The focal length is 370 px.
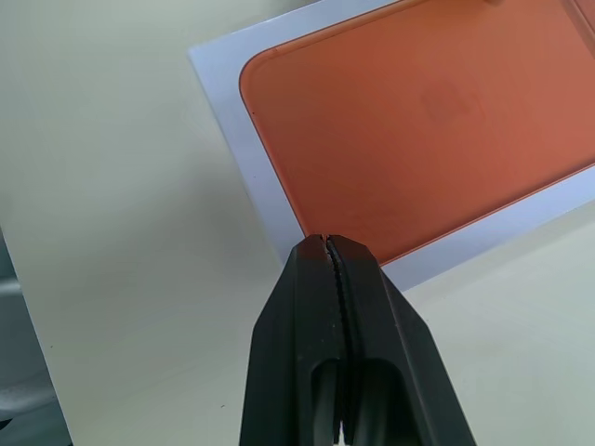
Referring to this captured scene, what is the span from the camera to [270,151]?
108mm

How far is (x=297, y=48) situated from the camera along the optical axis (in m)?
0.115

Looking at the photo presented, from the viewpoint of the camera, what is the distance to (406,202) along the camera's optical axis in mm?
107

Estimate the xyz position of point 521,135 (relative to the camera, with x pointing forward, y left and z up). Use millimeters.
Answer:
(113, -71, 27)

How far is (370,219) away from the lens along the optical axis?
106mm

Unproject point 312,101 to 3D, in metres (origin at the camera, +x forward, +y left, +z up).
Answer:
(0.111, -0.006, 0.037)

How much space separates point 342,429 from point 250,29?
0.119 meters

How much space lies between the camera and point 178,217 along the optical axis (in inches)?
5.94

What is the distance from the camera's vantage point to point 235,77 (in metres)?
0.113

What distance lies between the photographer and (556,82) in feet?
0.385

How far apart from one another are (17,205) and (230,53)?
110 millimetres

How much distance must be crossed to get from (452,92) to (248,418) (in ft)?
0.358

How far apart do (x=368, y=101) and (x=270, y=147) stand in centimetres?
3.4

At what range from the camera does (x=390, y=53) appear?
0.379ft

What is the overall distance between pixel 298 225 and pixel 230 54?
0.061 meters

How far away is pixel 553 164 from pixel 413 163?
4.6 cm

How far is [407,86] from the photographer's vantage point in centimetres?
11.4

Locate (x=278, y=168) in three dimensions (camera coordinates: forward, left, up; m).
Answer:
(0.107, 0.004, 0.016)
